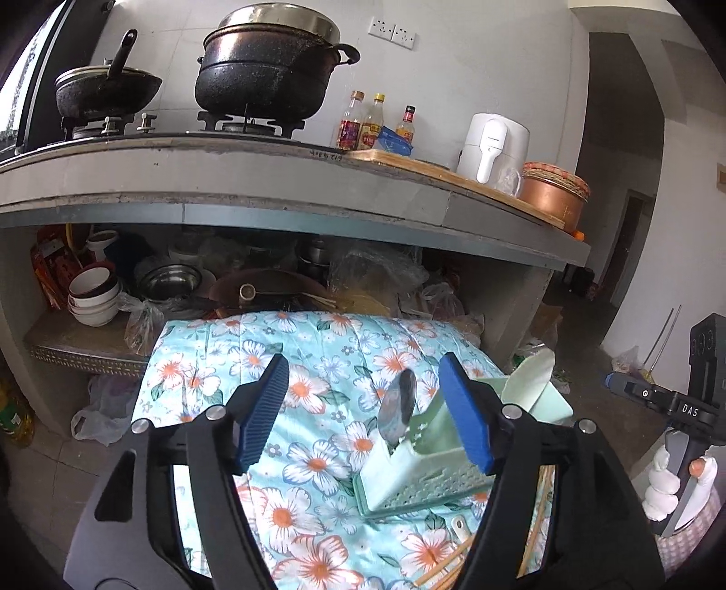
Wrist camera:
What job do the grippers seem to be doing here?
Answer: They seem to be sorting kitchen utensils into or out of a container.
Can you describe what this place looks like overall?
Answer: This is a home kitchen with a curved counter holding dark cookware on a stove, several bottles and a white appliance. Bowls, pans and plastic bags are stored on the shelf underneath. In front is a surface with a light blue flowered covering, with utensils on it and gripper jaws reaching in from the bottom of the view.
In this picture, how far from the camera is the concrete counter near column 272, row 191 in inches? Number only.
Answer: 12.5
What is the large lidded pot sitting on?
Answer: The large lidded pot is on a gas stove burner.
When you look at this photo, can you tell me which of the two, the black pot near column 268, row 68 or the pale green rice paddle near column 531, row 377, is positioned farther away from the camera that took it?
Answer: black pot
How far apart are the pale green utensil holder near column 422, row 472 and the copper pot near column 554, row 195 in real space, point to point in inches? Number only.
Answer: 28.3
